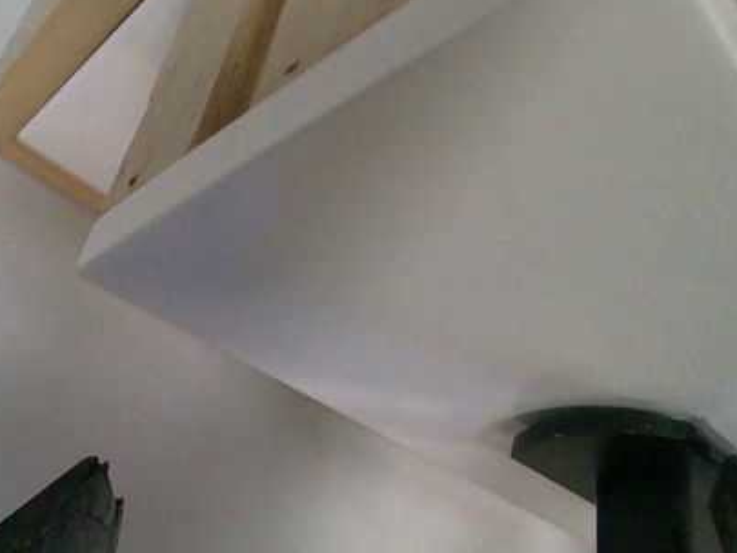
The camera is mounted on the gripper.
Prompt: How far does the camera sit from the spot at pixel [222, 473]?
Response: Somewhere near 24.0 cm.

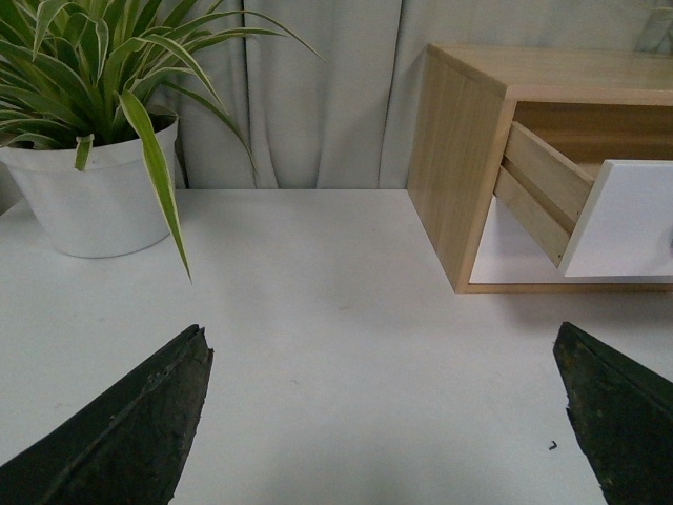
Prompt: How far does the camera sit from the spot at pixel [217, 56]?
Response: Somewhere near 52.2 cm.

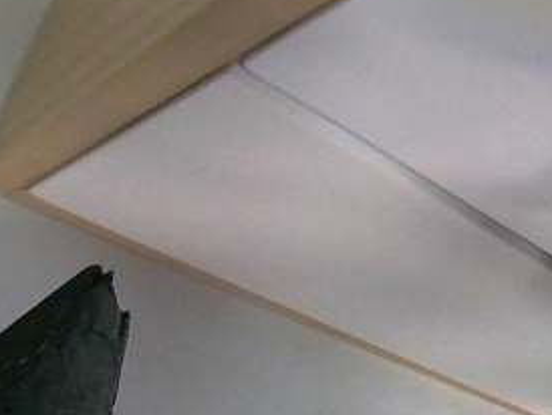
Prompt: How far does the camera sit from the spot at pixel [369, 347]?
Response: Somewhere near 29.4 cm.

